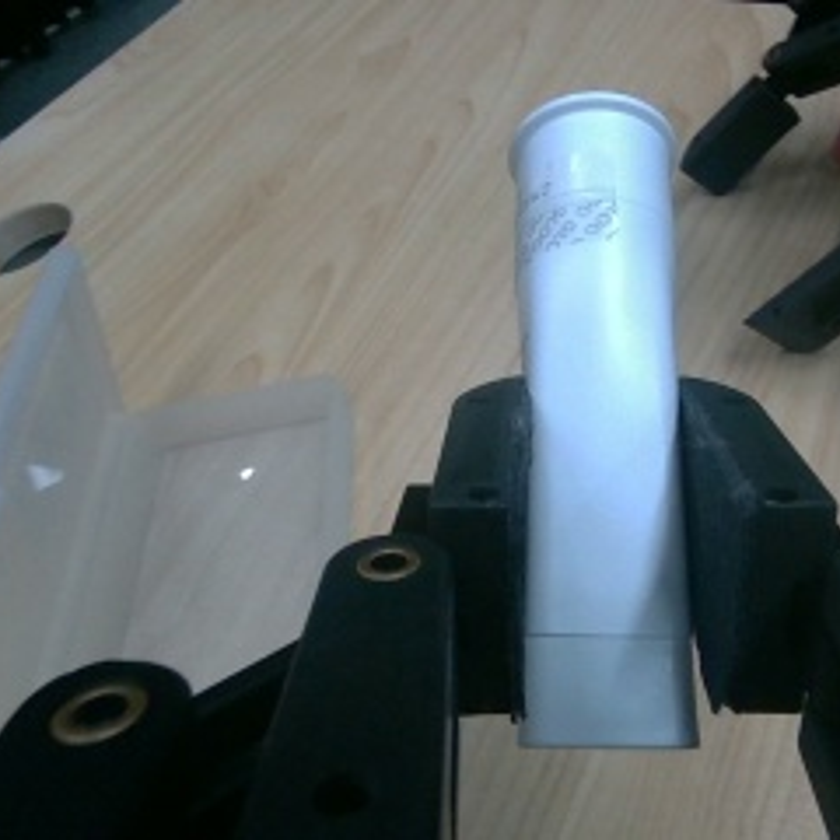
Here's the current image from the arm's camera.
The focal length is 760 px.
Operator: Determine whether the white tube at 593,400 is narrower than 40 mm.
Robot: Yes.
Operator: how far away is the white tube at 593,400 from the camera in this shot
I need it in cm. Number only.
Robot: 9.8
